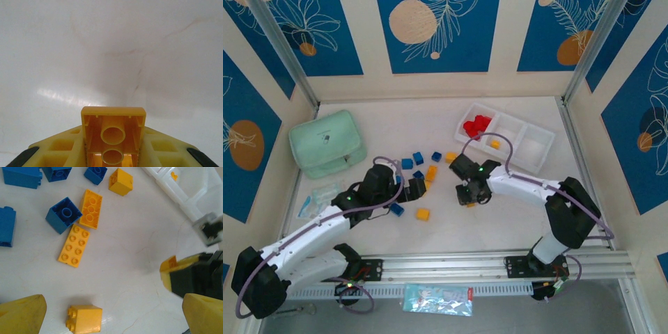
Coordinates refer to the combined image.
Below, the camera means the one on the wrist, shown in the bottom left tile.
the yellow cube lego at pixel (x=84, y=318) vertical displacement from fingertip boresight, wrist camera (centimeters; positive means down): 9.1
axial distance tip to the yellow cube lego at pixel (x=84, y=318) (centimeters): 5.6
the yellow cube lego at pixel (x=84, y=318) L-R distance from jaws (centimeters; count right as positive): -3.8
